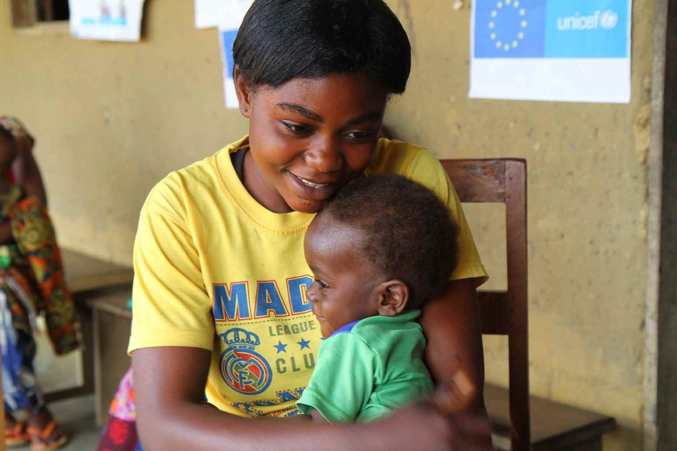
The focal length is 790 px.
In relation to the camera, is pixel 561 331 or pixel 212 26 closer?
pixel 561 331

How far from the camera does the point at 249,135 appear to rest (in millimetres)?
1498

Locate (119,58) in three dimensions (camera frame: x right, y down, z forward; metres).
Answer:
(-1.21, -0.92, 4.38)

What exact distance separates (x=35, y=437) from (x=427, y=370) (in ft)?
9.41

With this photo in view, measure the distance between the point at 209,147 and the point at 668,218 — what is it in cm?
229

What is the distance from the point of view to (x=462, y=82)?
9.02ft

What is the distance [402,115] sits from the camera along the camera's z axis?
117 inches

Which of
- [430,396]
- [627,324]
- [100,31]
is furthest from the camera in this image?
[100,31]

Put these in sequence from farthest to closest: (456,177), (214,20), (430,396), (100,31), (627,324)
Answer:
(100,31)
(214,20)
(627,324)
(456,177)
(430,396)

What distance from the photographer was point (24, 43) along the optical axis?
5.10 m

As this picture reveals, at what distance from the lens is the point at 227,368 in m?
1.52

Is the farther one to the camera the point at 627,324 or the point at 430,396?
the point at 627,324

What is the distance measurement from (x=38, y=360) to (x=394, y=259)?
4.12 metres

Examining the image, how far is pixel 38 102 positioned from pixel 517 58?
3.67 metres

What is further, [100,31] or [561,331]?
[100,31]

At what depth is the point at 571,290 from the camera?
99.8 inches

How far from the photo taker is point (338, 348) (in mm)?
1341

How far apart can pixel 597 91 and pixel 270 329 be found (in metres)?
1.37

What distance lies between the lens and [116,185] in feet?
15.3

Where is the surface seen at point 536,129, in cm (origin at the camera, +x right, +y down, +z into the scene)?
(64, -31, 255)

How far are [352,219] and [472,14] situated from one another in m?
1.45

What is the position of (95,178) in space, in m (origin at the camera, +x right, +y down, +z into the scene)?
(-1.48, -0.29, 4.84)

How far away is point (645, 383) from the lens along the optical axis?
7.81 ft
